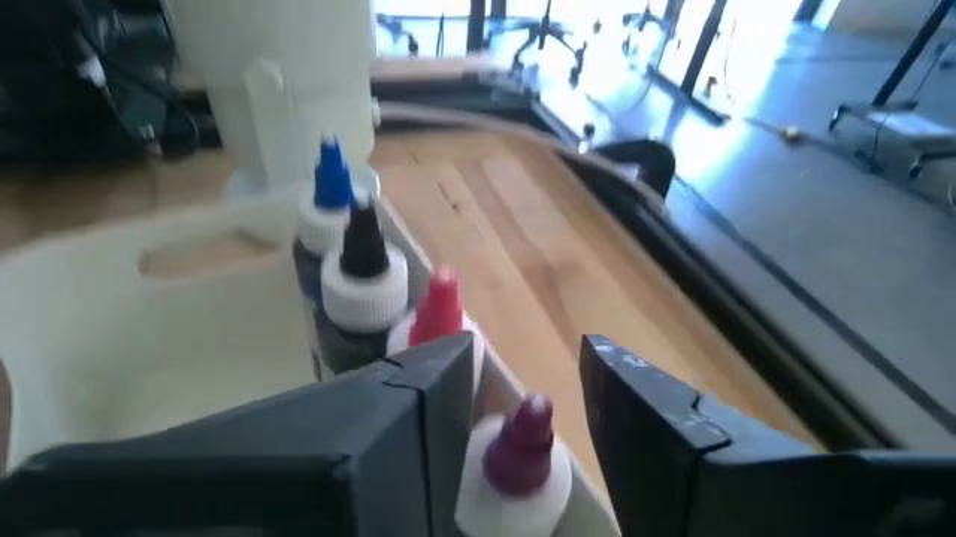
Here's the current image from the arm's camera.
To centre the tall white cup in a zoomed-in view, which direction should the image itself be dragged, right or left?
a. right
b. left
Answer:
a. right
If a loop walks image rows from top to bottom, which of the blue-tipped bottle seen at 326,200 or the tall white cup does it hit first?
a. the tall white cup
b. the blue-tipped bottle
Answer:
a. the tall white cup
